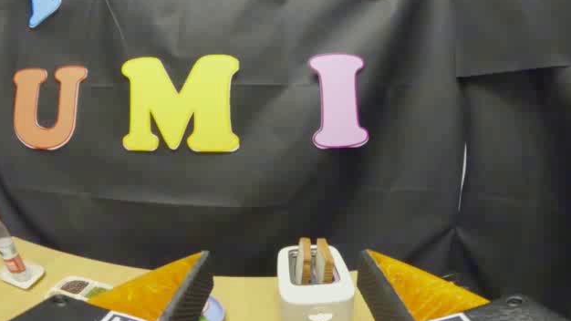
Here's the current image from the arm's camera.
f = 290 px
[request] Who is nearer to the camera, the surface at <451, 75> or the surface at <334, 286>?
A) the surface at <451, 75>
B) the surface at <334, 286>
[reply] B
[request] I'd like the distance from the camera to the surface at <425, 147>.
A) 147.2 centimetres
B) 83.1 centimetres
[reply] B
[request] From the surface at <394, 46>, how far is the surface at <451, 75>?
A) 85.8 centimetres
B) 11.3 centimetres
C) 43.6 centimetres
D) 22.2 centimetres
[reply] D
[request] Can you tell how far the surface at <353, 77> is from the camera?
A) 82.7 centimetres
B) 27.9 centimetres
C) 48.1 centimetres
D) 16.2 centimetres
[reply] A
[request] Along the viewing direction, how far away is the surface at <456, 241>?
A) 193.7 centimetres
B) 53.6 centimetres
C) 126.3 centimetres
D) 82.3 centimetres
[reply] D
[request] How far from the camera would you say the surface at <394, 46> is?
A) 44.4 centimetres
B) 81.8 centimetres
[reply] B
